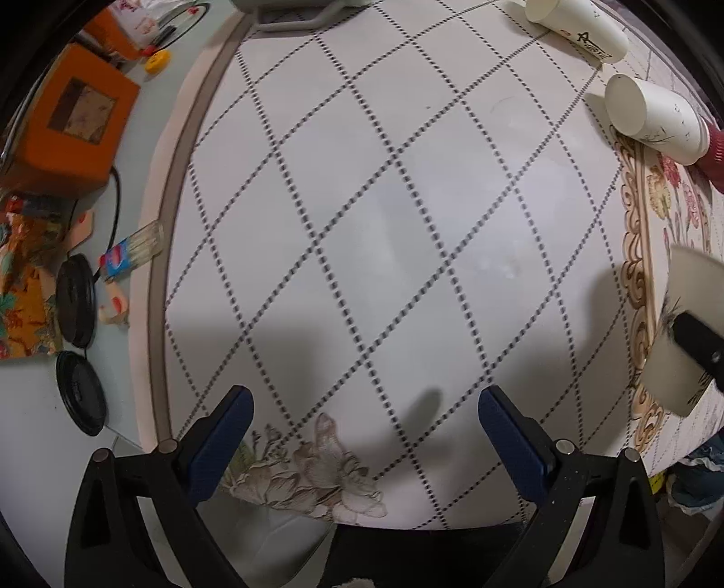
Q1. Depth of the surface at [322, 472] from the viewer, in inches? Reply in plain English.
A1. The camera sees the surface at [322, 472] at a depth of 5.9 in.

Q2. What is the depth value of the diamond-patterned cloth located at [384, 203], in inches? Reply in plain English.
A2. Looking through the camera, the diamond-patterned cloth located at [384, 203] is about 5.3 in away.

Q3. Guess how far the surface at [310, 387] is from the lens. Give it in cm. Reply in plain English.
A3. In this image, the depth of the surface at [310, 387] is roughly 14.5 cm.

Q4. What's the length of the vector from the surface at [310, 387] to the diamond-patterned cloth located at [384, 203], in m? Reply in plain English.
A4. The segment joining the surface at [310, 387] and the diamond-patterned cloth located at [384, 203] has a length of 0.105 m.

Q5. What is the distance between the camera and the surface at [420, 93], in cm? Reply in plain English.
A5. From the viewpoint of this photo, the surface at [420, 93] is 12.7 cm away.

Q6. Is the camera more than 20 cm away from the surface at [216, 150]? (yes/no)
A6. no

